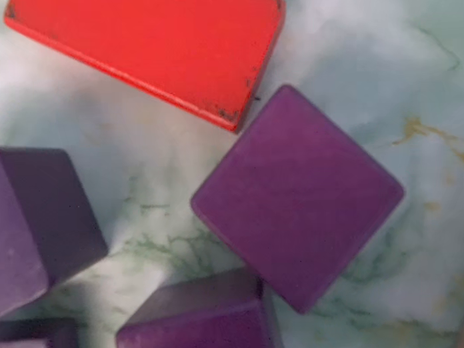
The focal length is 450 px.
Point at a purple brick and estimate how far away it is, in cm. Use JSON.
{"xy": [295, 199], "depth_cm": 8.4}
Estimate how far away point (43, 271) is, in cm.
8.8
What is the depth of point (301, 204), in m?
0.084
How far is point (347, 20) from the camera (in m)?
0.112
